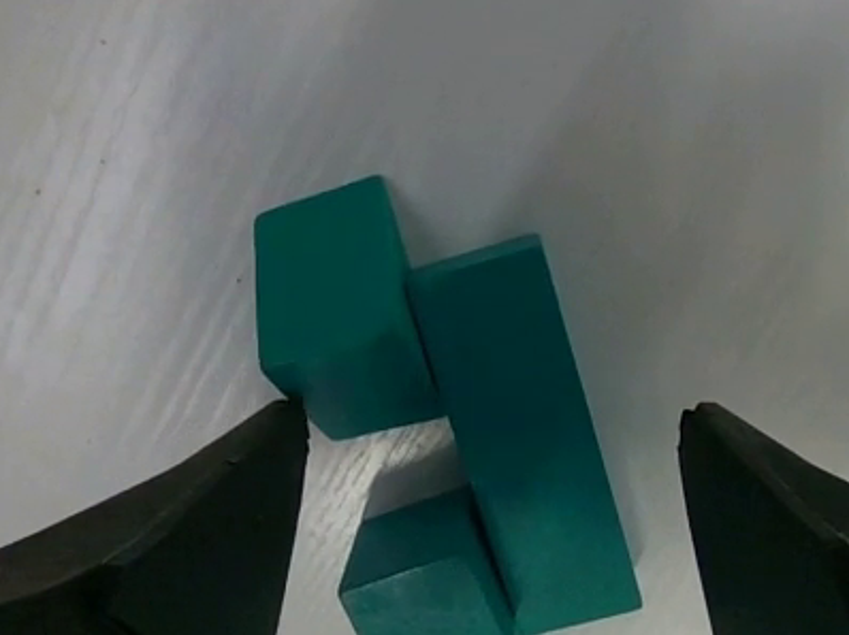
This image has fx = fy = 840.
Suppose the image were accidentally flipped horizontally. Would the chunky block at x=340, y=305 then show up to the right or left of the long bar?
right
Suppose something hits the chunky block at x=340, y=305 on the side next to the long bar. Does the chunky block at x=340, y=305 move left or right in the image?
left
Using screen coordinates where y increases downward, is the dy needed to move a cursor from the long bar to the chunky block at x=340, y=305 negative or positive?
negative
